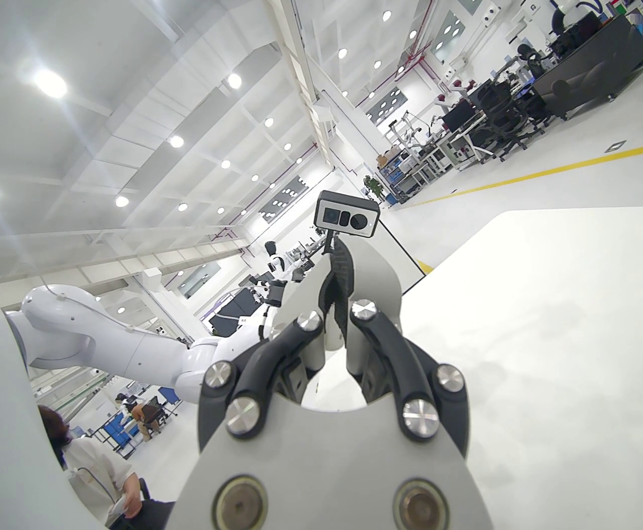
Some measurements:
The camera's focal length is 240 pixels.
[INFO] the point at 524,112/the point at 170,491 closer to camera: the point at 170,491
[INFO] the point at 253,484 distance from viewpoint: 0.05 meters
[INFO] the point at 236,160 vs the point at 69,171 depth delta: 2.47 meters
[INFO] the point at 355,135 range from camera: 5.57 meters
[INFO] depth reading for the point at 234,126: 4.52 meters
